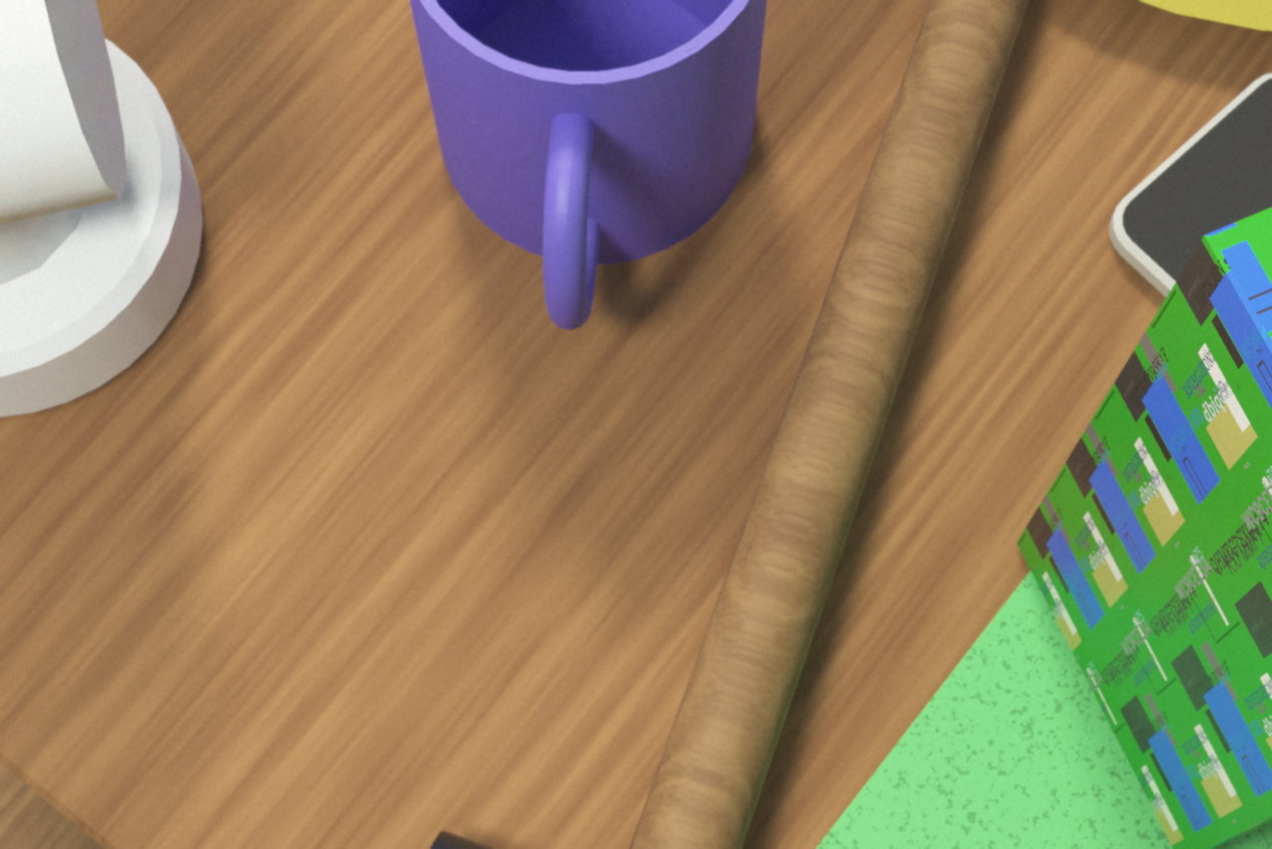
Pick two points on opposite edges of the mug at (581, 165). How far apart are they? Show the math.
True size: about 7.8 cm
Opposite edges: (445, 165), (744, 165)
Apparent size = 744 - 445 = 299 px
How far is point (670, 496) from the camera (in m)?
0.538
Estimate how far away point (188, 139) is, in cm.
57.1
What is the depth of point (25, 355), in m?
0.515
